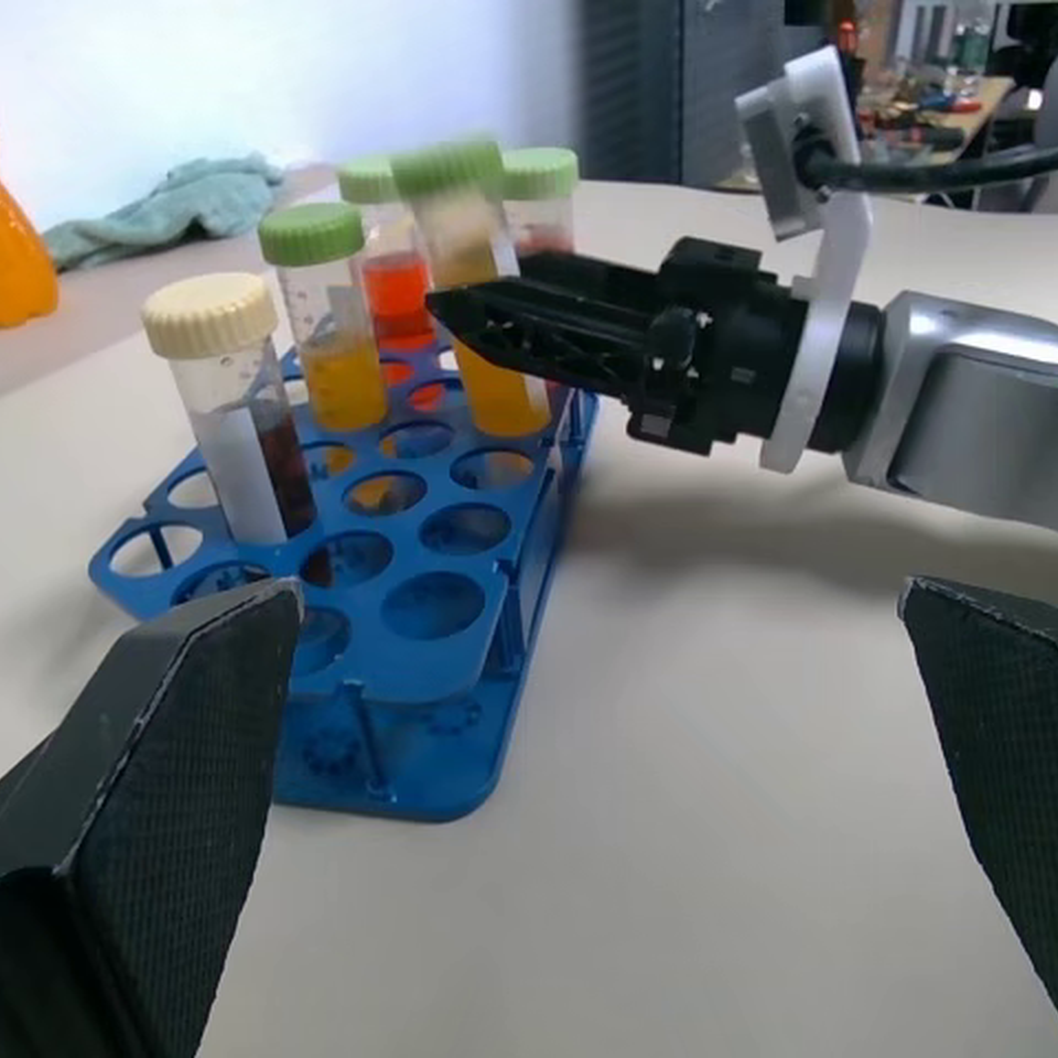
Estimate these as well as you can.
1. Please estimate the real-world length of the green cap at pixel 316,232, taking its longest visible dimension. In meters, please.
close to 0.032 m
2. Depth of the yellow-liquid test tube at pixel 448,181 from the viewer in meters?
Depth: 0.259 m.
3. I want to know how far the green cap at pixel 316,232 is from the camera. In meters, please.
It's about 0.273 m away.
